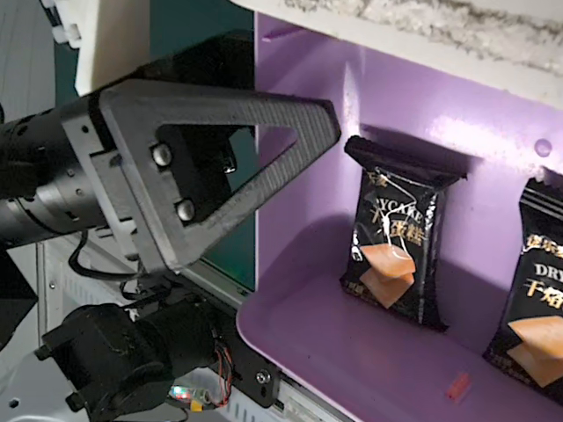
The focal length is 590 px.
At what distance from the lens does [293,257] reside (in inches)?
10.93

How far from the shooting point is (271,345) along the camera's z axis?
0.253m

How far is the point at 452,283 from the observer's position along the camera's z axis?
0.855 feet

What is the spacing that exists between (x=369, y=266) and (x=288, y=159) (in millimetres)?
70

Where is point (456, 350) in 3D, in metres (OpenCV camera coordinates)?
(0.078, 0.058, 0.253)

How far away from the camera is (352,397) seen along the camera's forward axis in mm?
233

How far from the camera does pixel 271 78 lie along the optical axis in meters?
0.227

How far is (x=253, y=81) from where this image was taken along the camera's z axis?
226mm

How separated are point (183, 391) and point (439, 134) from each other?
39.7 centimetres

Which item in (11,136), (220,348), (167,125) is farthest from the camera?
(220,348)

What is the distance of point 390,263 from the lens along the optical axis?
0.860ft

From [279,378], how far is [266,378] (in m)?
0.011

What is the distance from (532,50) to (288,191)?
14.2 cm

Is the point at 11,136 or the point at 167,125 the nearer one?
the point at 167,125

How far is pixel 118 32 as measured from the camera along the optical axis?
0.723ft

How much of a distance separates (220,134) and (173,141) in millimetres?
21

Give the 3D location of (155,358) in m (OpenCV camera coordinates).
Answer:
(-0.103, 0.116, 0.500)

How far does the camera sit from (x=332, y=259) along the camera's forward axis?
289 millimetres

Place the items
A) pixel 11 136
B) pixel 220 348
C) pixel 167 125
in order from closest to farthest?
pixel 167 125 < pixel 11 136 < pixel 220 348

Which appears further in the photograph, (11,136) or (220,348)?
(220,348)

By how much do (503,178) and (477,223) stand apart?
0.073 ft

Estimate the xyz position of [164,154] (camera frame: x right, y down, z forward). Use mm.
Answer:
(-40, -18, 212)
